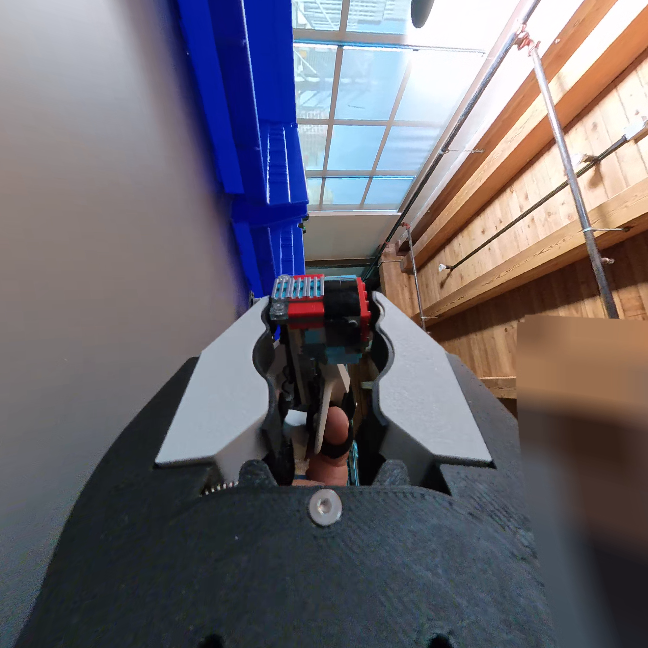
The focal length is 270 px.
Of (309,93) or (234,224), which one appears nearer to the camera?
(234,224)

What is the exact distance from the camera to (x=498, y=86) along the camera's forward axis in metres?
2.654

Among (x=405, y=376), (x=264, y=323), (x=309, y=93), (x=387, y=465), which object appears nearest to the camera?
(x=387, y=465)

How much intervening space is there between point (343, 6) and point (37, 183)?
10.349 ft

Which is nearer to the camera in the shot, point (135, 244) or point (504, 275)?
point (135, 244)

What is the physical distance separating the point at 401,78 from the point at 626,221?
2.286 meters

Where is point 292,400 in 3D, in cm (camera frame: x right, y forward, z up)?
(-2.4, 21.3, -6.0)

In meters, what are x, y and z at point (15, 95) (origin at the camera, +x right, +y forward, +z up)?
(-0.091, 0.080, 0.067)

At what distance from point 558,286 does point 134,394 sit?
3475 mm

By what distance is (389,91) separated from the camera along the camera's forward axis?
2.754 metres

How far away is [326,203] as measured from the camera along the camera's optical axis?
173.04 inches

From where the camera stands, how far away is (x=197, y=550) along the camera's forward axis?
4.5cm

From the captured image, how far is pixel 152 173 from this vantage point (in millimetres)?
159

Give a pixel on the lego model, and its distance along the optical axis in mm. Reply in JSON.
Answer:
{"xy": [308, 308], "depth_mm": 122}

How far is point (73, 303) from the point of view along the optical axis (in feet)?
0.315

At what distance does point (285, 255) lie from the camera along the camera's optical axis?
0.600 metres

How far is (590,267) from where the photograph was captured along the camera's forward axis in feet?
7.726

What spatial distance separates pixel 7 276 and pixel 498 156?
3.851m
